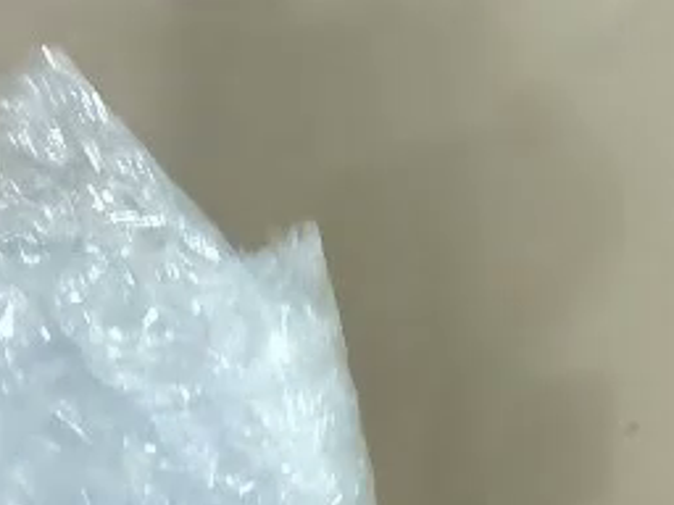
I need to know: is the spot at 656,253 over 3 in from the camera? Yes.
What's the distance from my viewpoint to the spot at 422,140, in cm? About 17.4 cm.
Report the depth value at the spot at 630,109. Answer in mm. That's 184 mm.
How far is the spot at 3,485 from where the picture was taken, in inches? Maybe 3.6 in.
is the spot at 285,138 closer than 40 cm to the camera Yes.
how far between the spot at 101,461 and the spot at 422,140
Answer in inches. Just about 3.9 in.
